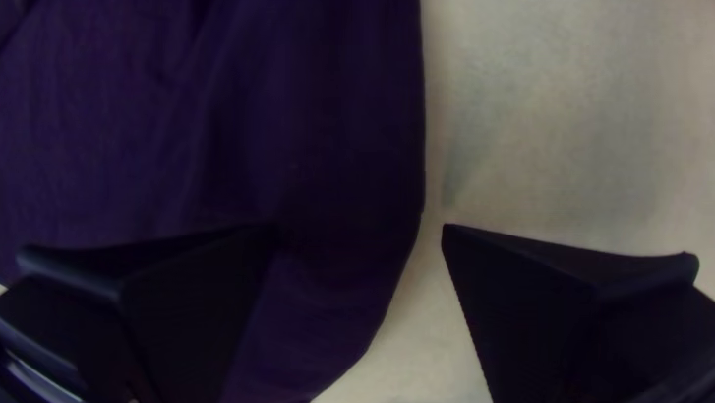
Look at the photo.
**Question:** Check if the point at <418, 130> is closer to camera than the point at <113, 170>. Return a boolean.
**Answer:** true

**Question:** What's the camera's distance to the point at <201, 133>? Roughly is fine.
**Answer:** approx. 12 cm

**Question:** What distance separates the point at <530, 35> from the camera? Roughly is fine.
**Answer:** approx. 11 cm

